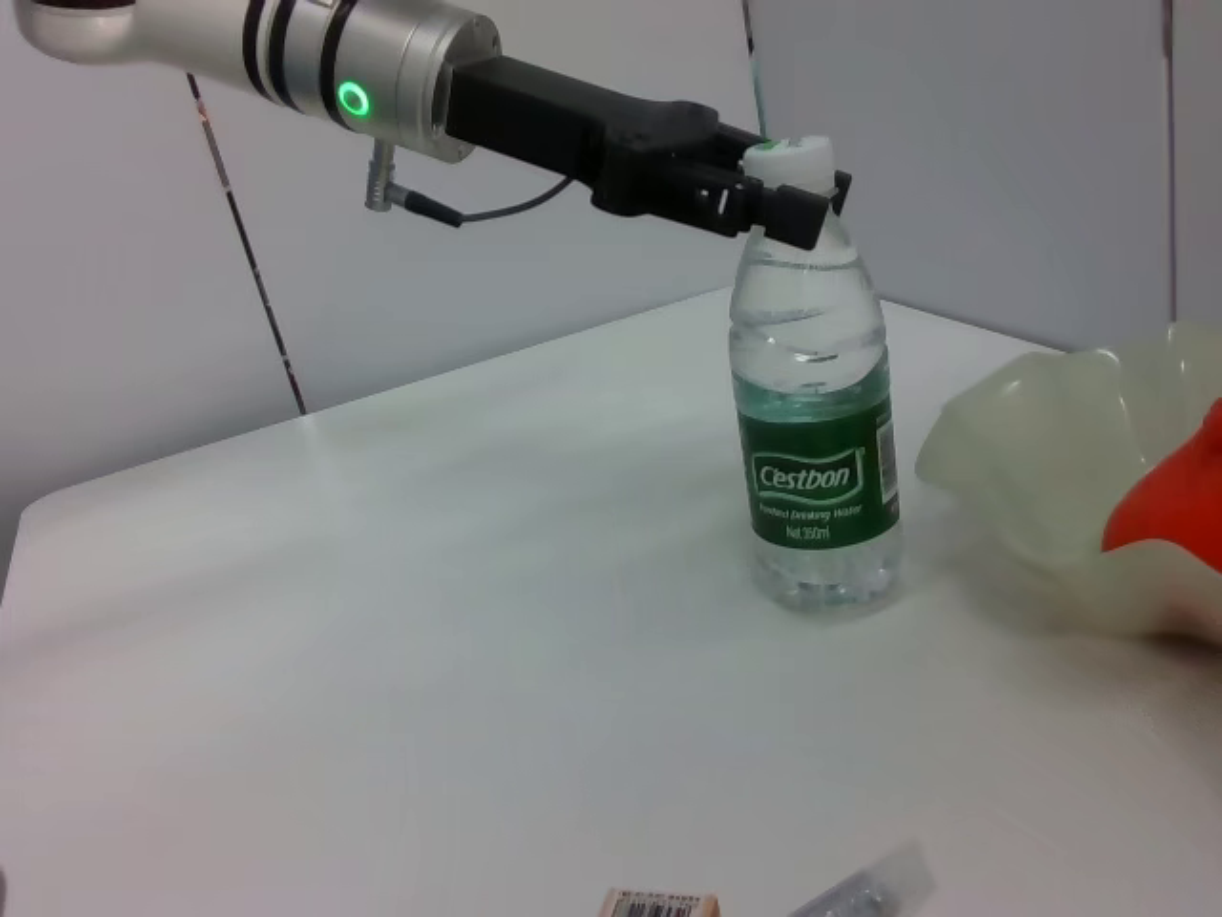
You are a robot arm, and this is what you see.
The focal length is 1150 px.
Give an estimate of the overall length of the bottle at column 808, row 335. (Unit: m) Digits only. 0.141
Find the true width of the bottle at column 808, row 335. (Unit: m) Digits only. 0.056
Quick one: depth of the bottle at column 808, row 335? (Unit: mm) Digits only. 417
